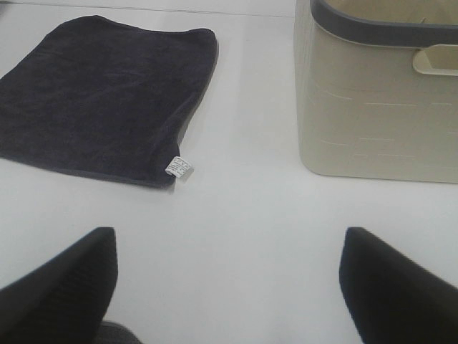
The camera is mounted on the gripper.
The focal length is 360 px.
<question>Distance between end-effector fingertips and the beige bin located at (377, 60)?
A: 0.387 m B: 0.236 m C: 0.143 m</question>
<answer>B: 0.236 m</answer>
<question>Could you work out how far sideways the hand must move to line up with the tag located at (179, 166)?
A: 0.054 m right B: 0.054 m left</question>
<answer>B: 0.054 m left</answer>
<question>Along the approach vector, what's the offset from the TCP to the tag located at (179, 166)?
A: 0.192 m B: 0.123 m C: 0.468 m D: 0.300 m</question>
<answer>D: 0.300 m</answer>
